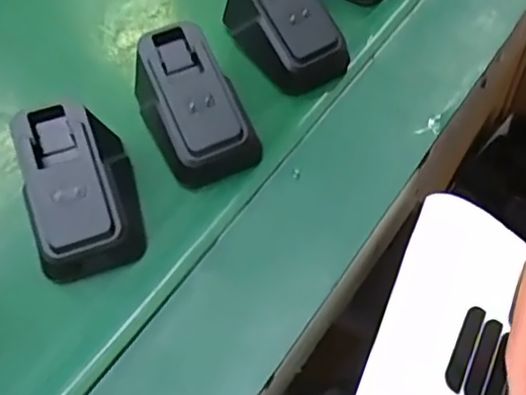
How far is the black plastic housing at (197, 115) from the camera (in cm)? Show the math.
Opposite edges: (152, 30), (224, 177)
Actual span: about 7.5 cm
Span in pixels = sqrt((224 - 152)^2 + (177 - 30)^2) = 164 px
Focal length: about 630 px
Depth = focal length * actual span / span in pixels = 630 * 7.5 / 164 = 28.8 cm
